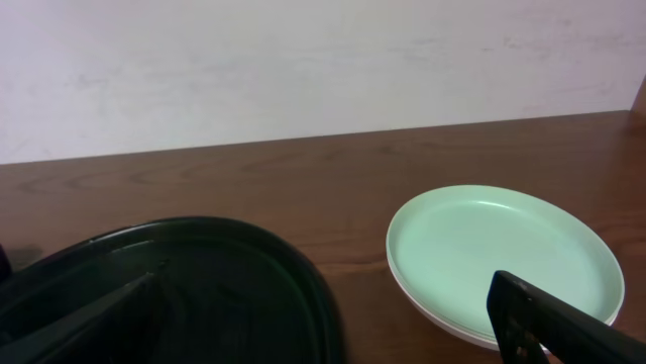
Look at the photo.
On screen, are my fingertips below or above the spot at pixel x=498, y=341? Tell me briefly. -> The fingertips appear above the spot at pixel x=498, y=341 in the image.
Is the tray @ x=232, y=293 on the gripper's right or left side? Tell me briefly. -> Hmm, left.
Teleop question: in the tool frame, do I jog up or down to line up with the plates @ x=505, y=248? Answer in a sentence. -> Move the gripper down.
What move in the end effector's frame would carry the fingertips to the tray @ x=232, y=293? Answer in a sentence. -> You'd move 3.3 inches to the left, 6.1 inches down and 6.5 inches forward.
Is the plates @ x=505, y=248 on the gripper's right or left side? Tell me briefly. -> Hmm, right.
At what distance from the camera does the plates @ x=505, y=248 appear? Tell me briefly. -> About 12.7 inches.
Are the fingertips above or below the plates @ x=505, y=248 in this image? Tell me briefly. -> In the image, the fingertips are below the plates @ x=505, y=248.
